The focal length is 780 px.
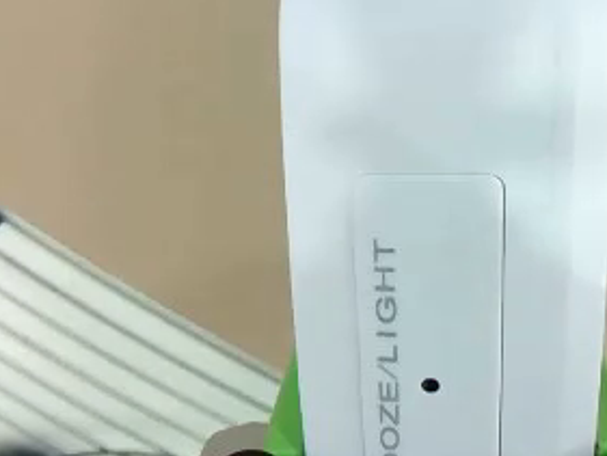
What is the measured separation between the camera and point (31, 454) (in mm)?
700

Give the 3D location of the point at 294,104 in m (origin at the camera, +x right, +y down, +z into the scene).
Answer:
(-0.001, -0.015, 0.097)

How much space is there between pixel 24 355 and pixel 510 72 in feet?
2.110

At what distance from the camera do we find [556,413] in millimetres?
104

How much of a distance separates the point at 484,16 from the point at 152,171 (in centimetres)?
38.7

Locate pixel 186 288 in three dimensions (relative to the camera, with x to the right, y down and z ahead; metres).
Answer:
(-0.073, 0.038, 0.489)

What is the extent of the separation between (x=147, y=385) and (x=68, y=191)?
0.258m

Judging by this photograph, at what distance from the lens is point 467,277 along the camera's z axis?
0.099m

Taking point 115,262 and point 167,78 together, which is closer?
point 167,78

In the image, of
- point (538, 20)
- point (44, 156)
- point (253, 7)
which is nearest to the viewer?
point (538, 20)

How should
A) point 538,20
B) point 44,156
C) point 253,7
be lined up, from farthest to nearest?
point 44,156 > point 253,7 > point 538,20

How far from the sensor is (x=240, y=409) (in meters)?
0.679

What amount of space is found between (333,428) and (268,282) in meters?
0.379

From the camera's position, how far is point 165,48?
43.2 cm

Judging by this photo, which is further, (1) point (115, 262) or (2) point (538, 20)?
(1) point (115, 262)

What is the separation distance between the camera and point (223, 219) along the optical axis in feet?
1.548

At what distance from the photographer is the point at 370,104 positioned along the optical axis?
3.72 inches

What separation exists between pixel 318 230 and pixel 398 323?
0.016 m

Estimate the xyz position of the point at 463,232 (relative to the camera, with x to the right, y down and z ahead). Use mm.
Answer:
(20, 1, 97)

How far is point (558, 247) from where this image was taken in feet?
0.317

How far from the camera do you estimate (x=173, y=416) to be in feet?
2.237

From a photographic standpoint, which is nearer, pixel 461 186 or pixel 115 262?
pixel 461 186

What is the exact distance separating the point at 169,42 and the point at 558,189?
1.205ft
